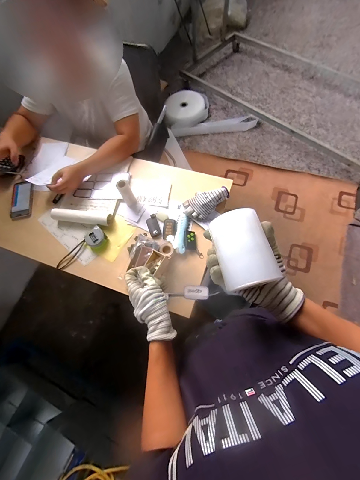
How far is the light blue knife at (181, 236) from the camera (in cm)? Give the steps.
Edge pixels: (183, 212), (179, 253)
Physical span across the line of sight ≈ 13.4 cm
Span in the image = sqrt((183 - 179)^2 + (253 - 212)^2) = 41 px
Focal length ≈ 210 px
Depth = focal length * physical span / span in the image = 210 * 13.4 / 41 = 68.6 cm
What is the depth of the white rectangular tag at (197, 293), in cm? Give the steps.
Edge pixels: (183, 293), (208, 293)
Physical span across the line of sight ≈ 6.8 cm
Span in the image = 208 - 183 = 25 px
Depth = focal length * physical span / span in the image = 210 * 6.8 / 25 = 57.1 cm
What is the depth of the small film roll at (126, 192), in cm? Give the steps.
Edge pixels: (119, 180), (133, 206)
Physical span across the line of sight ≈ 9.9 cm
Span in the image = sqrt((133 - 119)^2 + (206 - 180)^2) = 30 px
Depth = focal length * physical span / span in the image = 210 * 9.9 / 30 = 69.3 cm
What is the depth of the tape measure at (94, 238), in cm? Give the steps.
Edge pixels: (90, 231), (106, 248)
Physical span across the line of sight ≈ 7.8 cm
Span in the image = sqrt((106 - 90)^2 + (248 - 231)^2) = 23 px
Depth = focal length * physical span / span in the image = 210 * 7.8 / 23 = 71.2 cm
